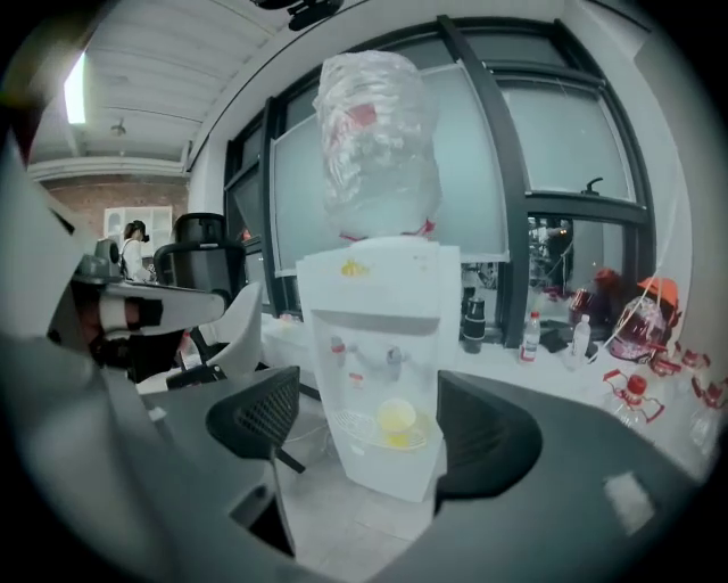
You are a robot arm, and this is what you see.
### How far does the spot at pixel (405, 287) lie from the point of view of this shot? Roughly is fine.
Approximately 24cm

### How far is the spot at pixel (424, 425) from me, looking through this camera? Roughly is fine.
Approximately 30cm

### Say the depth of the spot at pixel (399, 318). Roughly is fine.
Approximately 28cm

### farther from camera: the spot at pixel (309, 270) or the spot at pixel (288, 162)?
The spot at pixel (288, 162)

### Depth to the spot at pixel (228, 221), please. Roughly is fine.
Approximately 164cm

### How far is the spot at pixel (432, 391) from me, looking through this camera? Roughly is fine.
Approximately 28cm

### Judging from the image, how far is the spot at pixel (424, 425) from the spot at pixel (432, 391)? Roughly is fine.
Approximately 10cm

